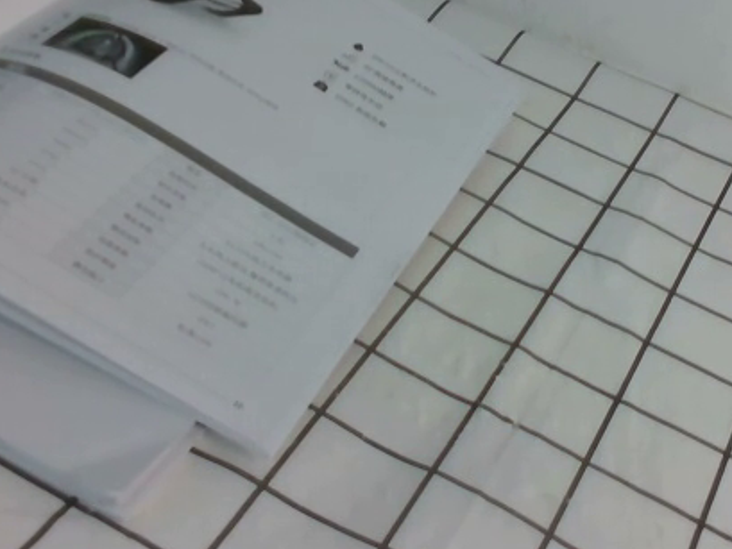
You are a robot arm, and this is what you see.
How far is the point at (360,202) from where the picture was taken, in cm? ~48.3 centimeters.
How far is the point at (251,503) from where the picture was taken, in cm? ~37.6 centimeters.
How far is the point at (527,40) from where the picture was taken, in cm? ~63.6 centimeters.
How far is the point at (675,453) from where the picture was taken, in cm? ~42.5 centimeters.
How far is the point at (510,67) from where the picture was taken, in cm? ~61.3 centimeters.
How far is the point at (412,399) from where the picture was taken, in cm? ~42.3 centimeters.
